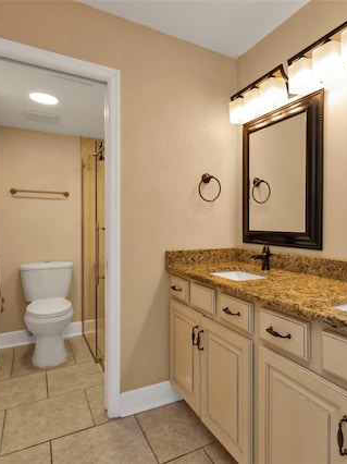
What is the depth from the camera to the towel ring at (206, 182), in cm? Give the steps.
Edge pixels: (208, 172), (208, 202)
Real size across the view ≈ 21.1 cm
Size in pixels = 202 - 172 = 30 px
Focal length ≈ 300 px
Distance = focal length · real size / size in pixels = 300 · 21.1 / 30 = 211.0 cm
